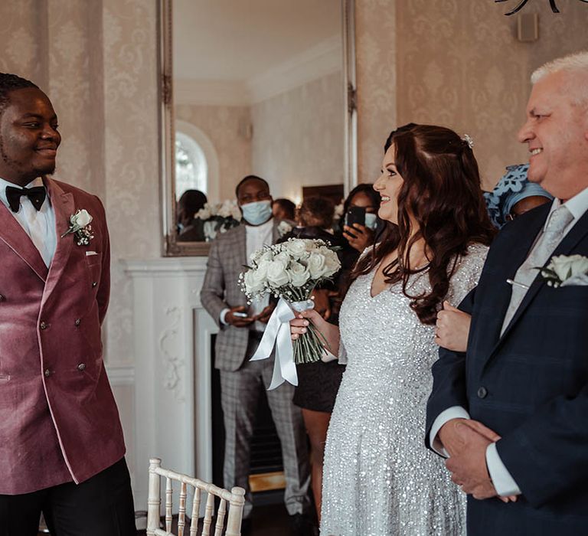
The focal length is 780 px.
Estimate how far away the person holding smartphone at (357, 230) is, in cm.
366.4
